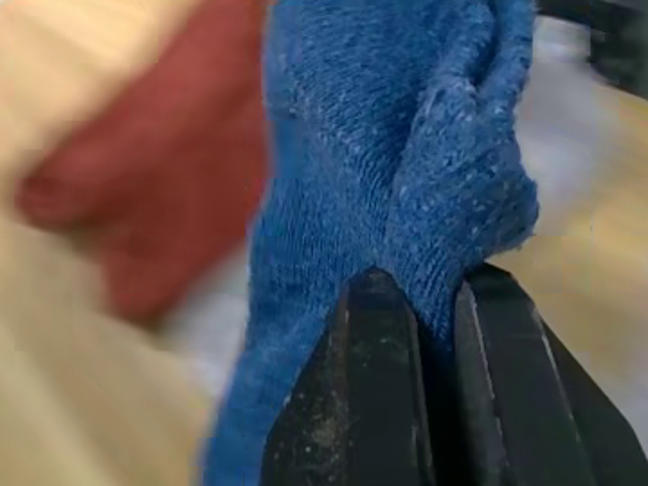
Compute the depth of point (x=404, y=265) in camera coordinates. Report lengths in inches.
3.5 in
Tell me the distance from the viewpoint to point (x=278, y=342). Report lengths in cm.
12.6 cm
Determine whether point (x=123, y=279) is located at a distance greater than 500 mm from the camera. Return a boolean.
false
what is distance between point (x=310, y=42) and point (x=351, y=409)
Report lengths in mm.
73 mm
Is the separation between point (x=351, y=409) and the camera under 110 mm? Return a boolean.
true
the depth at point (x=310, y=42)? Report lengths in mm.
118 mm
